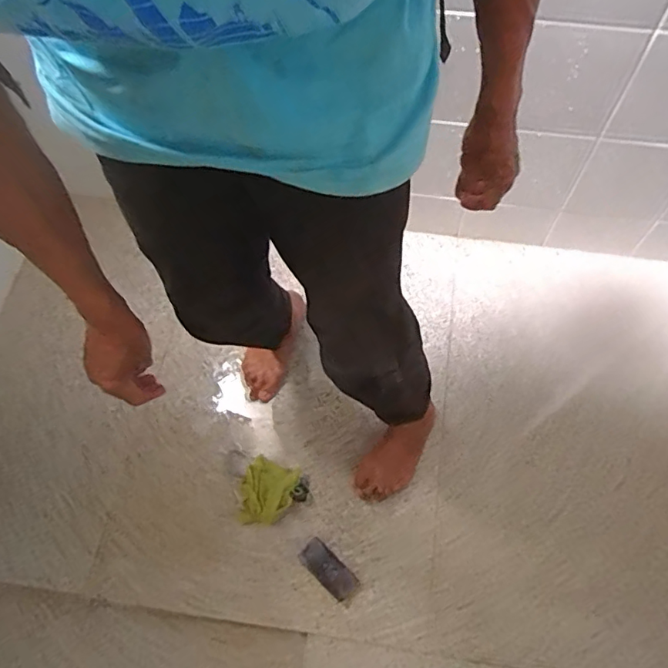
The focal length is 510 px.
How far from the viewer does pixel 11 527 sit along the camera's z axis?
3.272 feet

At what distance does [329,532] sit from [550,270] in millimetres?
760

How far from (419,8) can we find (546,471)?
2.785 feet

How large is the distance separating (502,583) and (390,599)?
19.8 cm

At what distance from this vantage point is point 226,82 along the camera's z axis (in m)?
0.371

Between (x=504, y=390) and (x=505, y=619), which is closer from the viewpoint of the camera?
(x=505, y=619)

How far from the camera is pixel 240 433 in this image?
3.398 feet

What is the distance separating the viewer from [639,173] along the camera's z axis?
3.055ft

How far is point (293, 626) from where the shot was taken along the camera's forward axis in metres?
0.877

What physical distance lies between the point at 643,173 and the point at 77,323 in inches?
48.32

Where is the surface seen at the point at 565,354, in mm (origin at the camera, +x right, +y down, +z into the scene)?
(501, 44, 1062)

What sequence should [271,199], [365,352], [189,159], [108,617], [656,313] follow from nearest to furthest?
[189,159], [271,199], [365,352], [108,617], [656,313]

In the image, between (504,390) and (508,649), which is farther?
(504,390)

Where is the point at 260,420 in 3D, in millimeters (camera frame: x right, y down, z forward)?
(-145, 174, 1046)

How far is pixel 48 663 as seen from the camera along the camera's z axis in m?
0.886

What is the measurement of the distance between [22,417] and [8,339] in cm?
18.9

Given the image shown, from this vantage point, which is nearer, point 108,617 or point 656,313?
point 108,617

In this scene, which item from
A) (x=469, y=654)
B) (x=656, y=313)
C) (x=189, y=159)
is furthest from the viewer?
(x=656, y=313)

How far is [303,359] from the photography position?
3.567 feet

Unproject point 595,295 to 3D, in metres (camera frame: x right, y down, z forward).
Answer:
(0.609, -0.090, 1.134)

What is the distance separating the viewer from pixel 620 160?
911 mm

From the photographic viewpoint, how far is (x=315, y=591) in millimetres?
897

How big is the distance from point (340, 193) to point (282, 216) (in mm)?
122
